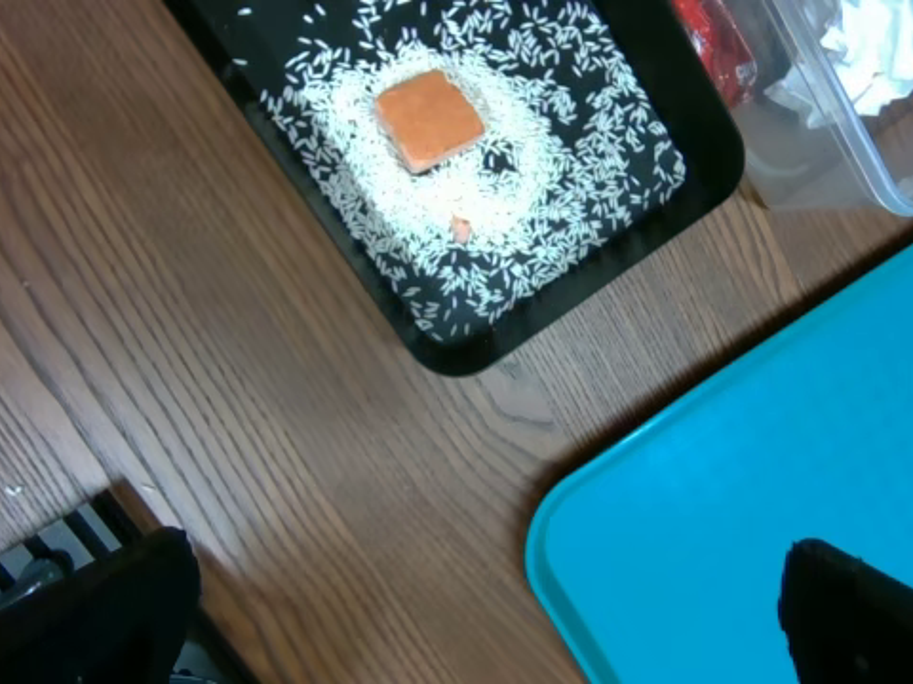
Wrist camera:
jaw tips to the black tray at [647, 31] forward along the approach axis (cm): 26
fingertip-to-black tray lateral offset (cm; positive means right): 8
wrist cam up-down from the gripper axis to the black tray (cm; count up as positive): 8
